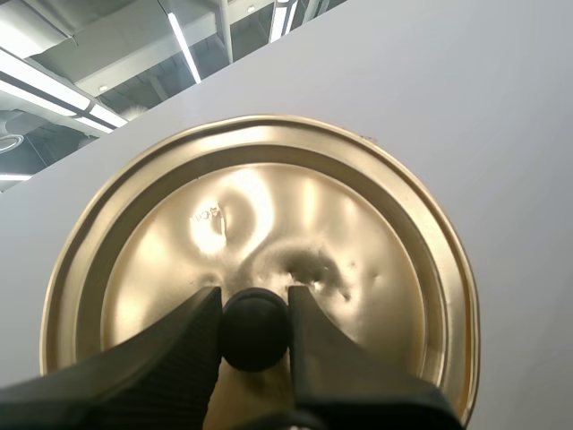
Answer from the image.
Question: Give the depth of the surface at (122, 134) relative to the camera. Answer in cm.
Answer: 37.6

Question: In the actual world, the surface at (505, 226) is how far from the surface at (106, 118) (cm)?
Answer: 162.2

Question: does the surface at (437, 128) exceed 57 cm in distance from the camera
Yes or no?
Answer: no

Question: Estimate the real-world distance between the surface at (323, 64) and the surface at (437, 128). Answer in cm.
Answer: 15.7

